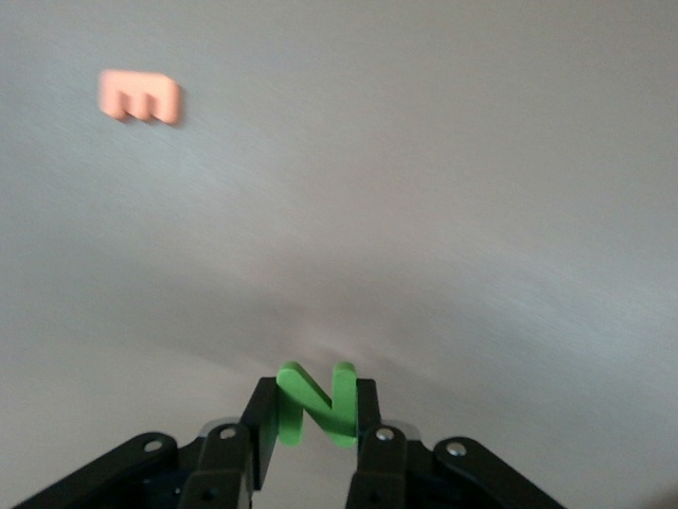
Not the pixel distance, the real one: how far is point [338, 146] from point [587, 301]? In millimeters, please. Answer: Approx. 154 mm
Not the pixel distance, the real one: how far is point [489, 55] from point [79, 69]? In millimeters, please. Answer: Approx. 198 mm
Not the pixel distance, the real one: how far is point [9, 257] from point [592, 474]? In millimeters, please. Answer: Approx. 323 mm
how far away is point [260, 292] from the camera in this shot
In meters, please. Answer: Approx. 0.205 m
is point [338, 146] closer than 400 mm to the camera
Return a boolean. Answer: True
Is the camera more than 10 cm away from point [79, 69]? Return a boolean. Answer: True
